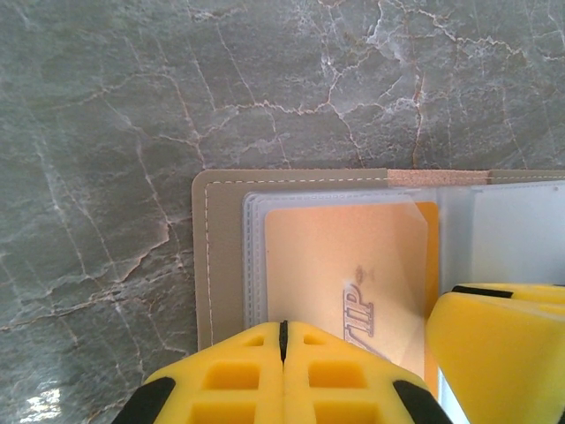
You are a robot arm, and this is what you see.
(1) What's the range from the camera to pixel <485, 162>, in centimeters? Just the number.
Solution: 12
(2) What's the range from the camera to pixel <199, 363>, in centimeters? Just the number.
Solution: 7
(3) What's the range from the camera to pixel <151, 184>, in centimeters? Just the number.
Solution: 9
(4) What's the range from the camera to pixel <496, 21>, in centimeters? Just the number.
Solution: 12
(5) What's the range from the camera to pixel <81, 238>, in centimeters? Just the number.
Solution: 8
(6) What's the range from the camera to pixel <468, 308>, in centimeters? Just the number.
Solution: 9
